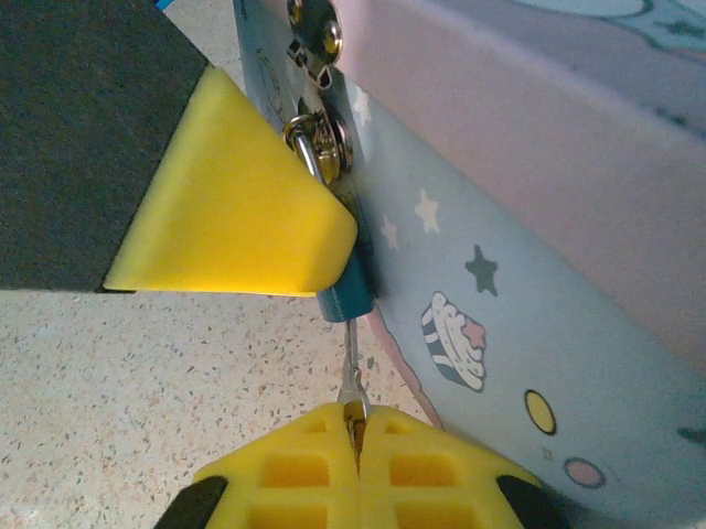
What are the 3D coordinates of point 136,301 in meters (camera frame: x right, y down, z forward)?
(-0.132, 0.020, 0.259)

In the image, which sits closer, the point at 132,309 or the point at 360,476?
the point at 360,476

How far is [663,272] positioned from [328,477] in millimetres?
54

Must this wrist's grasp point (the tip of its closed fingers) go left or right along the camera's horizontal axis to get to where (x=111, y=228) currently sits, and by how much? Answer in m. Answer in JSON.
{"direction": "left", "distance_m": 0.031}

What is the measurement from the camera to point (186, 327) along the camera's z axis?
0.229m

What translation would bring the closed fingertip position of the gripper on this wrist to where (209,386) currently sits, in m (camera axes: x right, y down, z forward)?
(-0.070, 0.021, 0.111)

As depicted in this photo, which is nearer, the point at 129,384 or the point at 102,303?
the point at 129,384

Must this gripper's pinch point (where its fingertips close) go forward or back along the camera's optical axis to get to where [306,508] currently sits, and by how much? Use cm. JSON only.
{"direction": "back", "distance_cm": 3.4}

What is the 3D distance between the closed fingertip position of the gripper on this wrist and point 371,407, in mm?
9

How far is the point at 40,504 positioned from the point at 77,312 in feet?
0.372

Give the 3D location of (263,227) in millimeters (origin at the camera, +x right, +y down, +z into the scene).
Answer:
(-14, -6, 65)

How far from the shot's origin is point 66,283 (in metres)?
0.053

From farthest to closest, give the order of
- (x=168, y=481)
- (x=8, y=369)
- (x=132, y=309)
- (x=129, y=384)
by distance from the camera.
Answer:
(x=8, y=369), (x=132, y=309), (x=129, y=384), (x=168, y=481)

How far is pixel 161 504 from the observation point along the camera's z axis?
183 millimetres

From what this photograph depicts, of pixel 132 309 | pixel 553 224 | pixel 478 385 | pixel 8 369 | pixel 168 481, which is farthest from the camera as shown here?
pixel 8 369

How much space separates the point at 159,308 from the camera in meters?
0.247

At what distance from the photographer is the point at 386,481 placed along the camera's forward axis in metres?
0.063

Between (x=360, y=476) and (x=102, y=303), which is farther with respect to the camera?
(x=102, y=303)

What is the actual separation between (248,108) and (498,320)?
45mm

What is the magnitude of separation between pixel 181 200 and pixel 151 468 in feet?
0.607

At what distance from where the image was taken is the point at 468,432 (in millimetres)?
79

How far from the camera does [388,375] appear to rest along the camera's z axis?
6.63 inches

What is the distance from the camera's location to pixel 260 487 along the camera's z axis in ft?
0.204

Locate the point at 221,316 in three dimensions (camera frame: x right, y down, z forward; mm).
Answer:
(-69, 25, 223)

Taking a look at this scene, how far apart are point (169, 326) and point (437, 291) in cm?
20.2

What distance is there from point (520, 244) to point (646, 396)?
21 mm

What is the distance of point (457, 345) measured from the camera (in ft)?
0.238
